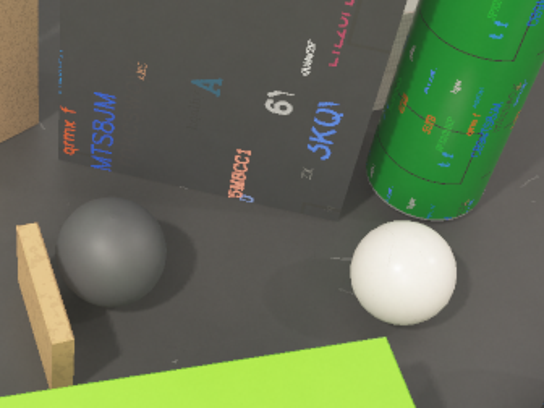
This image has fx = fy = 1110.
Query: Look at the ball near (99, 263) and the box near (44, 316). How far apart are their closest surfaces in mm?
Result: 5
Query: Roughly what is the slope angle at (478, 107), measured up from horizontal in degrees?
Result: 90
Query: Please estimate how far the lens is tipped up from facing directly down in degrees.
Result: 42
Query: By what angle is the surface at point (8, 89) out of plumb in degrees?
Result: 0
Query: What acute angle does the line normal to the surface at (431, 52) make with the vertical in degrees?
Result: 90
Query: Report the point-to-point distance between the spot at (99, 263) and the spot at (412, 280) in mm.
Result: 118
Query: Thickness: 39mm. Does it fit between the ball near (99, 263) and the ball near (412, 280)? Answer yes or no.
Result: Yes
